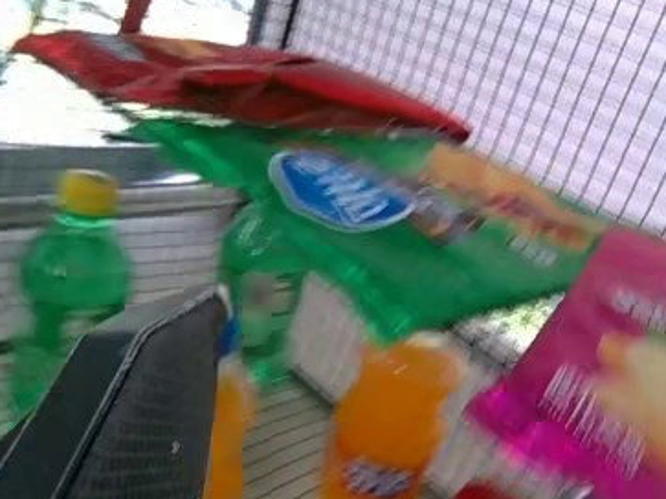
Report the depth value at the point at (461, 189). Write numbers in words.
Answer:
thirty centimetres
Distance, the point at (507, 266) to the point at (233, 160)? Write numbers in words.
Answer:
ten centimetres
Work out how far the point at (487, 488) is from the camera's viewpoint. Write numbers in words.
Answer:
twenty-six centimetres
